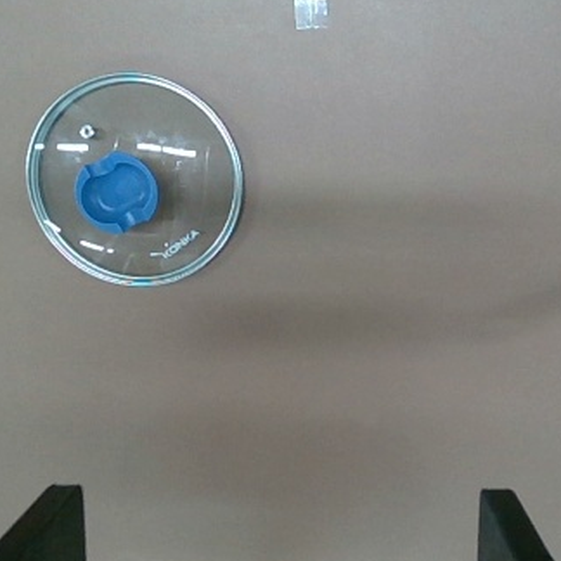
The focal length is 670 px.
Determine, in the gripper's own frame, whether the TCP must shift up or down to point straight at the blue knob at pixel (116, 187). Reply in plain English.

For pointing at the blue knob at pixel (116, 187), the required vertical shift in the tool frame is up.

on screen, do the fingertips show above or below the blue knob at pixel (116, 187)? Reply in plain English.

In the camera image, the fingertips are below the blue knob at pixel (116, 187).

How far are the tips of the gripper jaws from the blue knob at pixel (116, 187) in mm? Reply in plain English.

Right now, the blue knob at pixel (116, 187) is 376 millimetres from the gripper tips.

